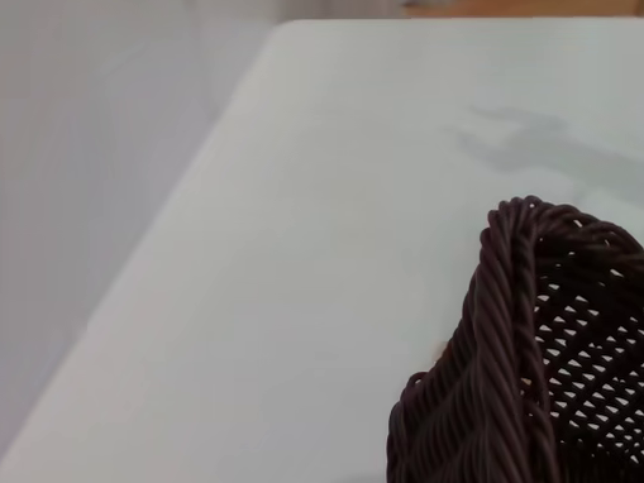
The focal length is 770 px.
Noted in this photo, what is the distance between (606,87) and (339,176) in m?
0.282

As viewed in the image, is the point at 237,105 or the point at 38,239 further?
the point at 237,105

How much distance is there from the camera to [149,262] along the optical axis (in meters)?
0.643

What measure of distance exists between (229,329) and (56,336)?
12.1 centimetres

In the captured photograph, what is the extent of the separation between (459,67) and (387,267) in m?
0.315

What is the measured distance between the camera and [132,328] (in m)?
0.587

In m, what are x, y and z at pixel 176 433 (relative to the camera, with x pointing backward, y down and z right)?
(-0.507, 0.126, -0.095)

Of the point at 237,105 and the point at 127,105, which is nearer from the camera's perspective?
the point at 127,105

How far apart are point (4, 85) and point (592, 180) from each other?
46.3 cm

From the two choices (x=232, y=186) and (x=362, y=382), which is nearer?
(x=362, y=382)

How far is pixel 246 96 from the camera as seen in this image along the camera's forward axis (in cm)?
83.2

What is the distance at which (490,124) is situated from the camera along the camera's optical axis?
73.8 centimetres

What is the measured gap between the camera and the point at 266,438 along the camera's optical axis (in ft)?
1.627

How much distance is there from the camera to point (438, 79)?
0.811m

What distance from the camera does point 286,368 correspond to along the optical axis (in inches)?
21.20

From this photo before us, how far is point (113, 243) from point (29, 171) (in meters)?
0.113

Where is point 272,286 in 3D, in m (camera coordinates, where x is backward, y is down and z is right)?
(-0.604, 0.035, -0.039)

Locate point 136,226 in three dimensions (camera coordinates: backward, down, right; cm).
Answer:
(-63.8, -1.2, -15.4)

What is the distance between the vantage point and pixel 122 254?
61.8 cm

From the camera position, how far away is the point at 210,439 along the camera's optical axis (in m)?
0.500

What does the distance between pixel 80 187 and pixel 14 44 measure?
0.119 metres
